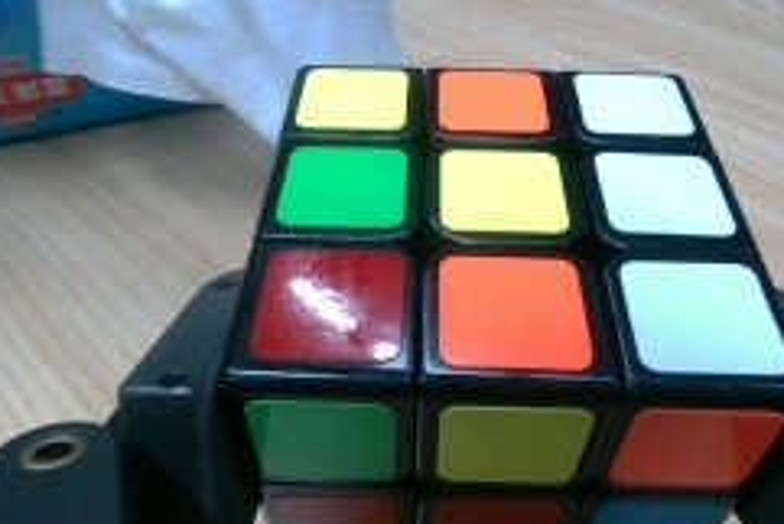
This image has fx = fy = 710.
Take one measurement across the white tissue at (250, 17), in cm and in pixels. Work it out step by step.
Real size ~ 8.9 cm
Endpoints: (40, 17), (392, 17)
Size in pixels = 392 - 40 = 352 px
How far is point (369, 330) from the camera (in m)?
0.061
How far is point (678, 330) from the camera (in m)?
0.061
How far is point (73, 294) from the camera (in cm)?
21.3
